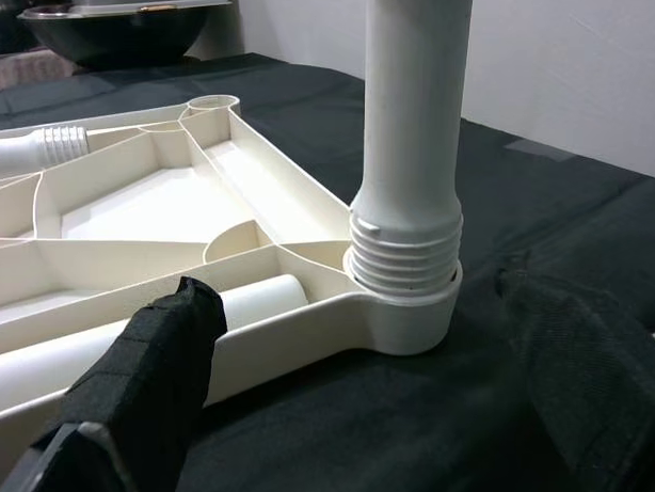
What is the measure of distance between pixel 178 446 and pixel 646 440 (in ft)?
0.237

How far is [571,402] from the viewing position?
0.245 feet

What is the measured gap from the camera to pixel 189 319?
0.085 meters

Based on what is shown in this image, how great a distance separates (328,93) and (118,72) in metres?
0.406

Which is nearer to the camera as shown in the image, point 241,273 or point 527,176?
point 241,273

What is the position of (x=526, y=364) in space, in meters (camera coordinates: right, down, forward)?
(0.041, 0.024, 0.090)

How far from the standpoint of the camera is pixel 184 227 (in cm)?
30.9

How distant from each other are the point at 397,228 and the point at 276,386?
0.086 meters

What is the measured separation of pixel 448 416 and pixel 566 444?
10.9 cm

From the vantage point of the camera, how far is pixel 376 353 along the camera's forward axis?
0.206 m

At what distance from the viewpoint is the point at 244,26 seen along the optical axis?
891 millimetres

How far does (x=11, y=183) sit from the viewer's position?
315 millimetres

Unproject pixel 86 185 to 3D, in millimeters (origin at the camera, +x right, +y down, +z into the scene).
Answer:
(-188, -48, 344)

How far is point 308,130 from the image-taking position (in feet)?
1.617

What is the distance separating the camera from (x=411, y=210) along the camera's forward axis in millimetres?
177

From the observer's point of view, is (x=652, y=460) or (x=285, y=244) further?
(x=285, y=244)

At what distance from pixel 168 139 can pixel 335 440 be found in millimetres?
313

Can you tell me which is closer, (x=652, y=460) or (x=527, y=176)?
(x=652, y=460)

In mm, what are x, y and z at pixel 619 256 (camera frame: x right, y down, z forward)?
(187, 7, 278)

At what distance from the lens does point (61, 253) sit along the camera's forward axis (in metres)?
0.237

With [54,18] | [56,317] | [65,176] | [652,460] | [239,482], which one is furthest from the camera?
[54,18]

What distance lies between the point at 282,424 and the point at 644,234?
0.282 metres

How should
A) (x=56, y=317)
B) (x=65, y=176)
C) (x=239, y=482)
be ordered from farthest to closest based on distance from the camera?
(x=65, y=176) → (x=56, y=317) → (x=239, y=482)
